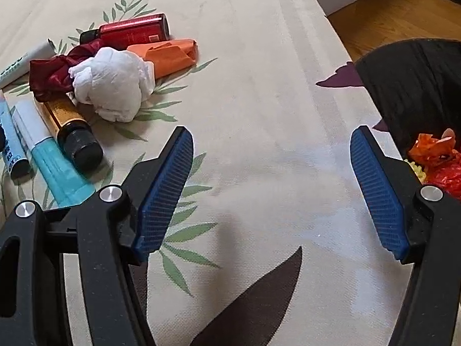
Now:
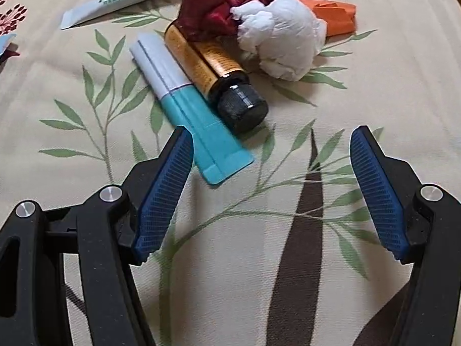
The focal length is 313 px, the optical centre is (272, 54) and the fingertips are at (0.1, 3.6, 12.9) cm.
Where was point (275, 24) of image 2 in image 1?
[92, 77]
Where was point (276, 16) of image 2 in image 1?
[93, 70]
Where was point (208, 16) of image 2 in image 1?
[48, 79]
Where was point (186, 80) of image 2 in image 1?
[47, 134]
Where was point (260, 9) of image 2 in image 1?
[86, 66]
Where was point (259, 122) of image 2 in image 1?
[100, 160]
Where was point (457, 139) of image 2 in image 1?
[290, 153]
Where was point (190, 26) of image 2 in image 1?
[37, 89]
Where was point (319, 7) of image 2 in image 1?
[152, 50]
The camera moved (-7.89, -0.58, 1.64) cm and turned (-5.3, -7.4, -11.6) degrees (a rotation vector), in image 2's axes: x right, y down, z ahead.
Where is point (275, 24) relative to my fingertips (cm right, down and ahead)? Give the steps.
Match in image 1: (92, 77)
Lens distortion: too large to triangulate
Depth ≈ 14.6 cm
Right of the camera = (x - centre x) × depth / focal length = (275 - 272) × 14.6 / 313 = 0.1 cm
Down from the camera = (y - centre y) × depth / focal length = (24 - 54) × 14.6 / 313 = -1.4 cm
From the fingertips = (right, down, depth) - fingertips = (0.1, -1.4, 14.6) - (0.1, 3.6, 12.9) = (0.0, -5.0, 1.7) cm
Is that point where the fingertips would close? no
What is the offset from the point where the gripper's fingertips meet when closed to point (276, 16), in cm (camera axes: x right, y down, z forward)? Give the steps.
Match in image 1: (93, 70)
Lens distortion: too large to triangulate
Depth ≈ 14.7 cm
Right of the camera = (x - centre x) × depth / focal length = (276 - 272) × 14.7 / 313 = 0.2 cm
Down from the camera = (y - centre y) × depth / focal length = (16 - 54) × 14.7 / 313 = -1.8 cm
From the fingertips = (right, down, depth) - fingertips = (0.2, -1.8, 14.7) - (0.1, 3.6, 12.9) = (0.1, -5.4, 1.8) cm
Is that point where the fingertips would close? no
